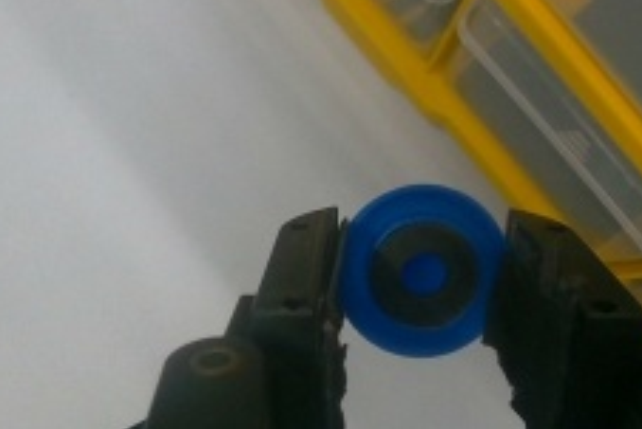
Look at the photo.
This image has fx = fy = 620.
If I poke the blue disc on its left side, will it slide toward the centre of the photo?
Options: yes | no
no
Which side edge of the image, right or left, would the blue disc reach first if pushed sideways along the shortest route out?
Options: right | left
right
